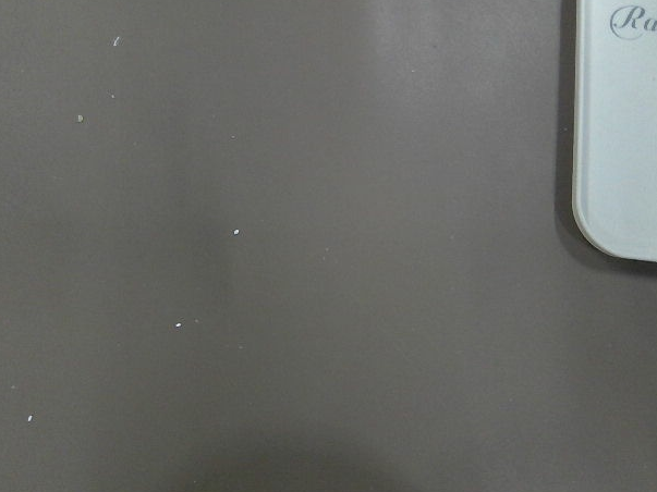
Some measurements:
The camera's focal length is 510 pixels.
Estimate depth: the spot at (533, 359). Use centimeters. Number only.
31.2
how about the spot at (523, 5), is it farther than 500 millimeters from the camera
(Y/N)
N
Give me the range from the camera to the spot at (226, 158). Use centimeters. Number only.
31.0
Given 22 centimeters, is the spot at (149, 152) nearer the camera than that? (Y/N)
N
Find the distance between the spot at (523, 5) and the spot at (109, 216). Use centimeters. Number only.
30.5
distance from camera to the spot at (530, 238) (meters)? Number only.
0.324
